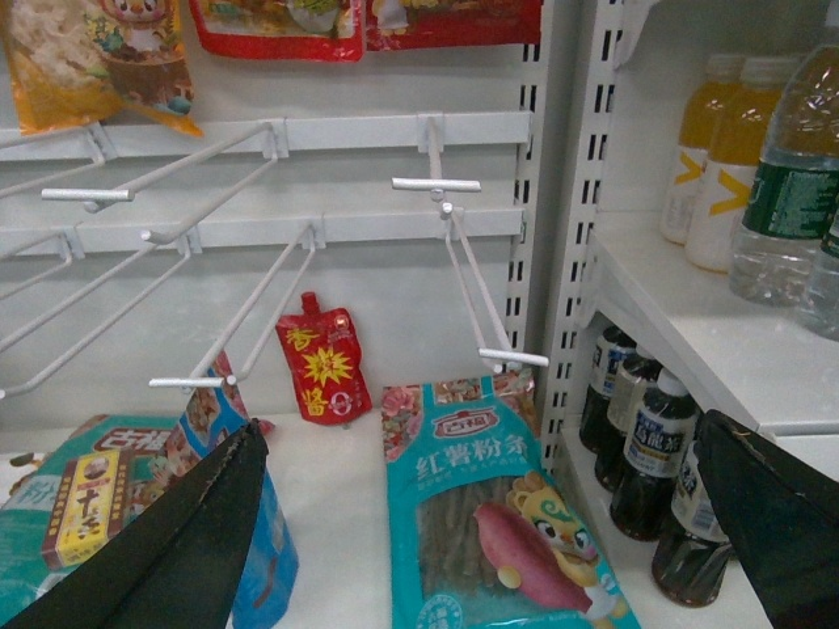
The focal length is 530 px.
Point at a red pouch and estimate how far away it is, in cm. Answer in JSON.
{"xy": [317, 374], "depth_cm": 66.0}
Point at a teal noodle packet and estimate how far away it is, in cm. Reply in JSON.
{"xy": [492, 526], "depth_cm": 48.3}
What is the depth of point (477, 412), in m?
0.639
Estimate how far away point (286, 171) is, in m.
0.544
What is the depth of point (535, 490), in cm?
52.4
